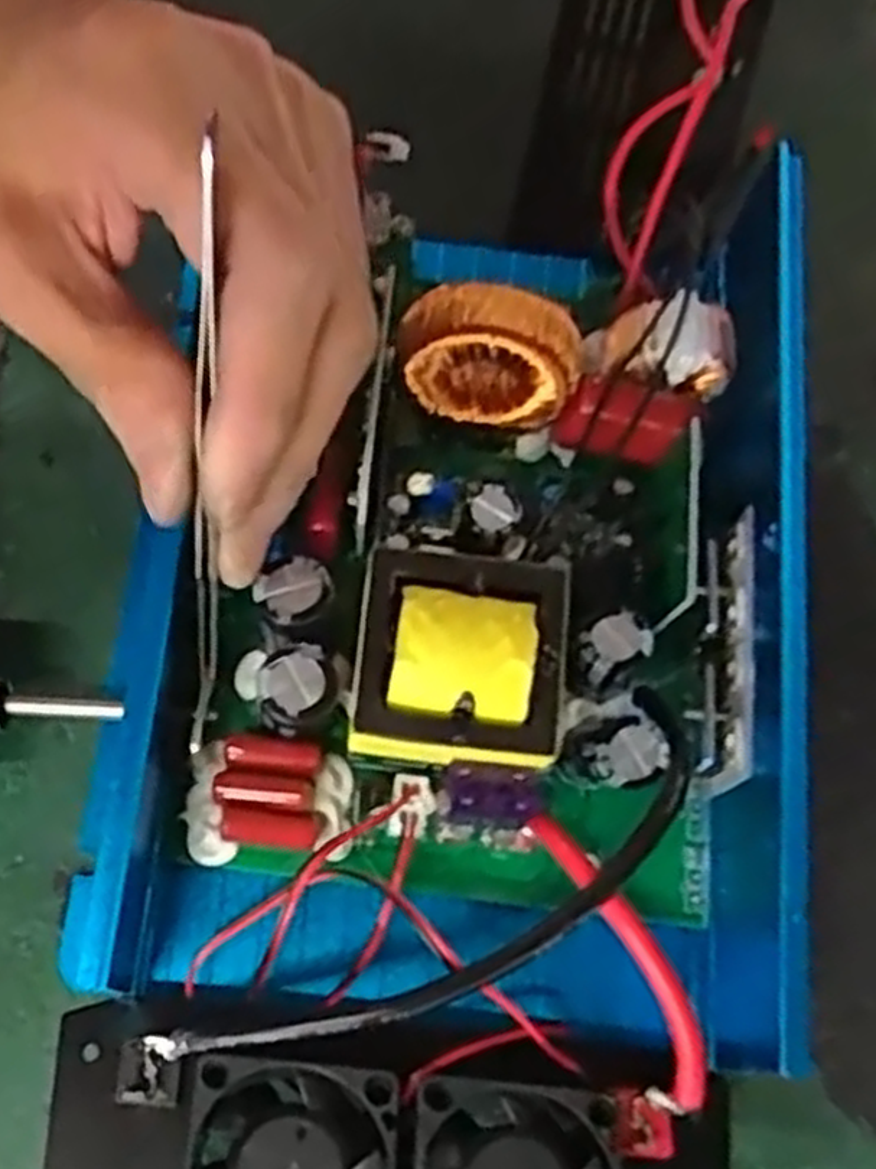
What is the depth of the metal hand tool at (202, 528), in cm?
19.9
